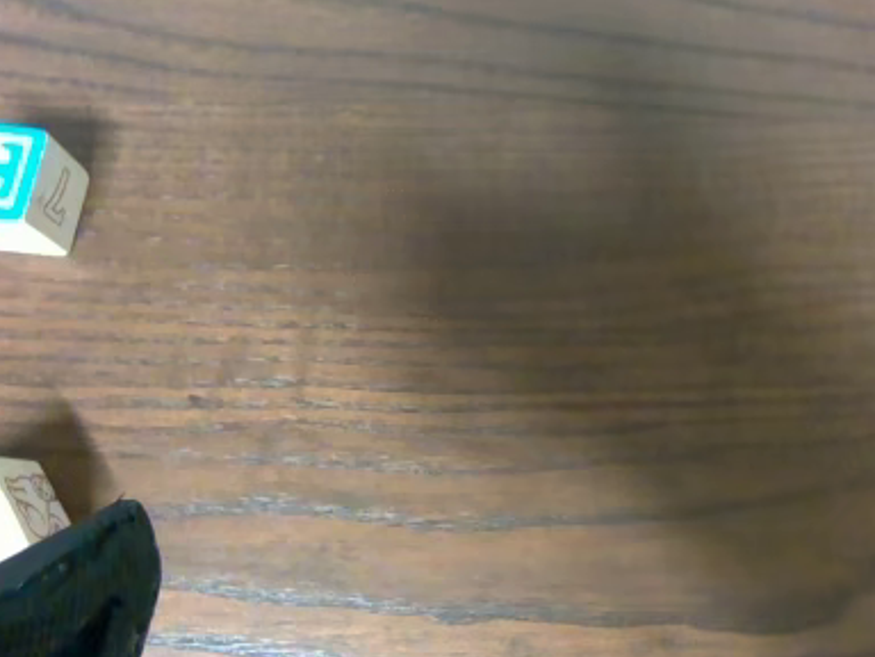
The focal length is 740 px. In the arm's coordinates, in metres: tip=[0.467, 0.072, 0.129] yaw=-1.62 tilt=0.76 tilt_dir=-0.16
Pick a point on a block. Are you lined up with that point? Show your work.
Block: pixel (5, 183)
Where the gripper would land if lowered straight down: (463, 555)
Gap right in the picture ≈ -0.136 m
Gap up in the picture ≈ 0.099 m
Picture right, in the arm's axes = (cos(yaw), sin(yaw)) = (cos(-1.62), sin(-1.62)) = (-0.049, -0.999)
Picture up, in the arm's axes = (-sin(yaw), cos(yaw)) = (0.999, -0.049)
Move = gap right × picture right + gap up × picture up = -0.136 × (-0.049, -0.999) + 0.099 × (0.999, -0.049) = (0.106, 0.131) m
Goal = tip + move = (0.467, 0.072) + (0.106, 0.131) = (0.573, 0.203) m
Distance to move = √(0.106² + 0.131²) = 0.169 m
Lined up (within 0.02 m)? 0.169 ≥ 0.02, so no
